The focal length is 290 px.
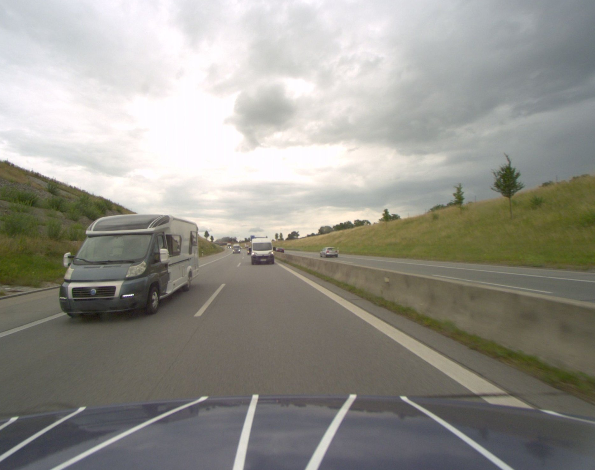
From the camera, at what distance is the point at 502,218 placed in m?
34.3

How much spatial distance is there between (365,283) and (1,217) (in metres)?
27.9

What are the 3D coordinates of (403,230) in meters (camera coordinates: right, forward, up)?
(16.89, 51.24, 0.50)

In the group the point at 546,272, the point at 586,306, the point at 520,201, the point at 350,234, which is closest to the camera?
the point at 586,306

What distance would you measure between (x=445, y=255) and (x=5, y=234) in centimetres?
3618

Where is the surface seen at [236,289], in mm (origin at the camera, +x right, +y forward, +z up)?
(-2496, 10978, -2178)

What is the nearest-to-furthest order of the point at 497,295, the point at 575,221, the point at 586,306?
the point at 586,306 → the point at 497,295 → the point at 575,221

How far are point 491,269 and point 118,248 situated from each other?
20586mm

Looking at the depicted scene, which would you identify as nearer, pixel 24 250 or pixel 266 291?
pixel 266 291

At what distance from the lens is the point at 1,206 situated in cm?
2251

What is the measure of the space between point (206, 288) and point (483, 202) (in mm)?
44745

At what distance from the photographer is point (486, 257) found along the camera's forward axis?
2588 cm

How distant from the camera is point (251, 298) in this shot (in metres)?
9.10

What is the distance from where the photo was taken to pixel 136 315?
6879 millimetres

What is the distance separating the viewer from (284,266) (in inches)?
939

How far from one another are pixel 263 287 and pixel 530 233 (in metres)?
25.3

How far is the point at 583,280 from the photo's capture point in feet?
46.5

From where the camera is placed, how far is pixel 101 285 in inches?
227

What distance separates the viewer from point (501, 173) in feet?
109

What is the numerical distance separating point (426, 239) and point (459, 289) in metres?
29.8

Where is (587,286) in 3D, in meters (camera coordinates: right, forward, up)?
(10.66, 12.50, -1.99)

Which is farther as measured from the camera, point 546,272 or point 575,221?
point 575,221

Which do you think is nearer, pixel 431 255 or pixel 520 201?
pixel 431 255
